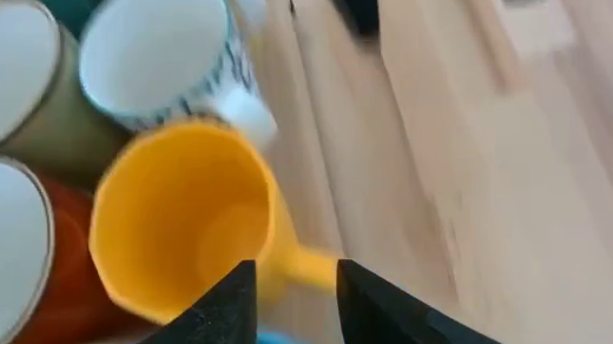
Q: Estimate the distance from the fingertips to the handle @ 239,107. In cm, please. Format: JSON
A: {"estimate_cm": 9.1}
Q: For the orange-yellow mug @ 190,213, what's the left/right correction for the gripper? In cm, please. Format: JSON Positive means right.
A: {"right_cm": -5.3}
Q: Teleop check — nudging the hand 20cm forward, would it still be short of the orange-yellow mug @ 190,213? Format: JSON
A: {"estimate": false}
